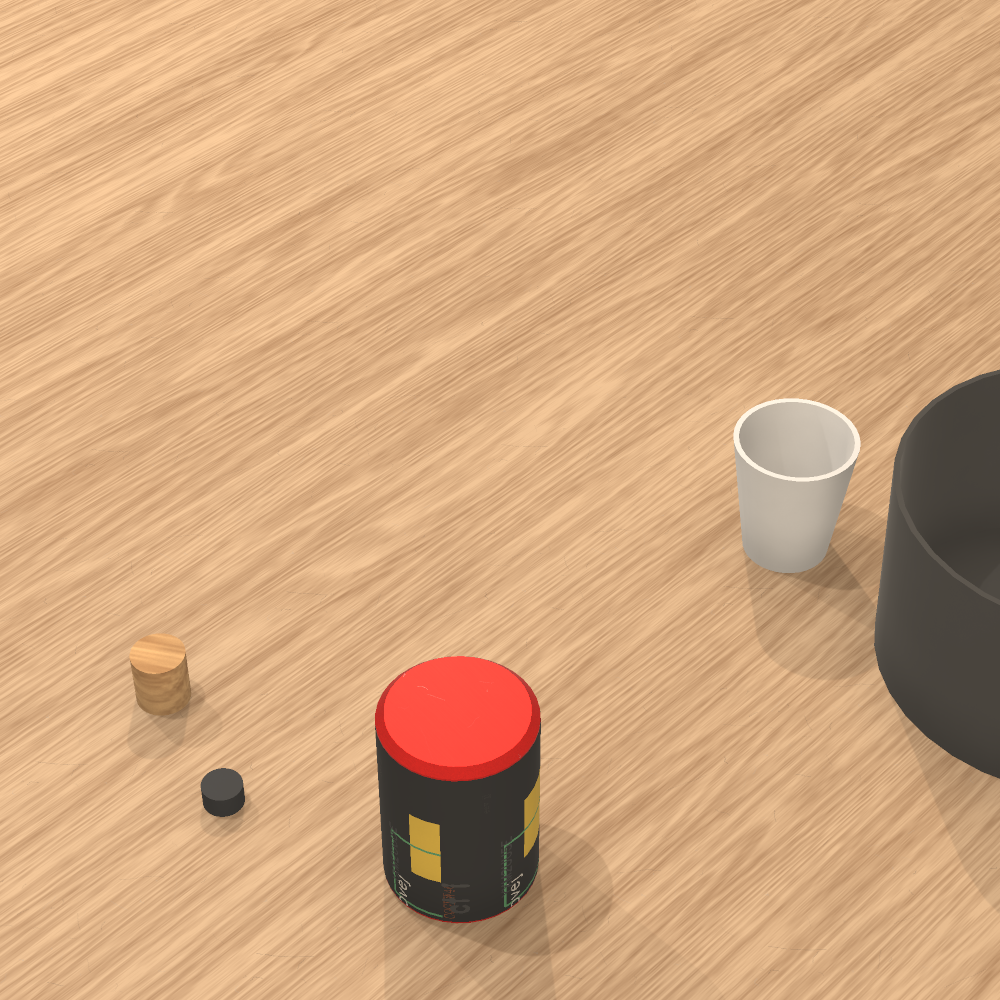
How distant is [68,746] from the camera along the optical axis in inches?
44.62

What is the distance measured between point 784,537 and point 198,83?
61.7 centimetres

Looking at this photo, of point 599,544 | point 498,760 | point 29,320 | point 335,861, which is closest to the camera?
point 498,760

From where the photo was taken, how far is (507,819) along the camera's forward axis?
39.67 inches

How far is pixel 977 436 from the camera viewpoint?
1.192m

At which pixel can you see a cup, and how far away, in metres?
[787,505], 1.181 metres

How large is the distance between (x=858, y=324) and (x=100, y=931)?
61.0cm

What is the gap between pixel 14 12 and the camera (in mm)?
1660

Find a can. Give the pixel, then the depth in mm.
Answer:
[459,787], 982 mm

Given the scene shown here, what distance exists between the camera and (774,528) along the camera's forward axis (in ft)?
3.930

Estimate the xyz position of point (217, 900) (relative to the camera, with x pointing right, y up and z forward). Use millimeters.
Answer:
(-133, -189, 1062)

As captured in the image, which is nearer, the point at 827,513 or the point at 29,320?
the point at 827,513

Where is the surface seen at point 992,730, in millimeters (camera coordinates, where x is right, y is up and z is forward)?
(240, -112, 1097)

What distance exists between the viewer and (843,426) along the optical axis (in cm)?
120.2

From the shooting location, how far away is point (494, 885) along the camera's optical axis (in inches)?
40.71

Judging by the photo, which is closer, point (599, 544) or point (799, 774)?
point (799, 774)

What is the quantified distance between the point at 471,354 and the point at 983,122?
0.431 metres

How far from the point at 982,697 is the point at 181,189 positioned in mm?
672

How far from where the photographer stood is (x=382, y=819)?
1037mm
